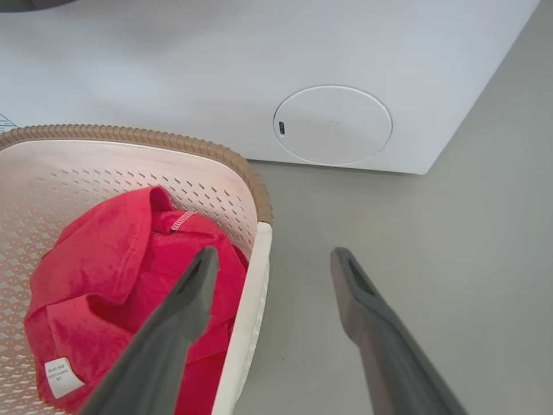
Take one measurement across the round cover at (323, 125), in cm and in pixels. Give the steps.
Actual size: about 13.3 cm
Edge pixels: (273, 125), (391, 125)
Apparent size = 391 - 273 = 118 px
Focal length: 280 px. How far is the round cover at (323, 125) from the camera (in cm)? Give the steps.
Depth = focal length * actual size / apparent size = 280 * 13.3 / 118 = 31.6 cm
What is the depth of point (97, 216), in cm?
27.6
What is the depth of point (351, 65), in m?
0.25
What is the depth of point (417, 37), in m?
0.22
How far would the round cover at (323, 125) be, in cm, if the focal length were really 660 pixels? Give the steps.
Depth = focal length * actual size / apparent size = 660 * 13.3 / 118 = 74.4 cm
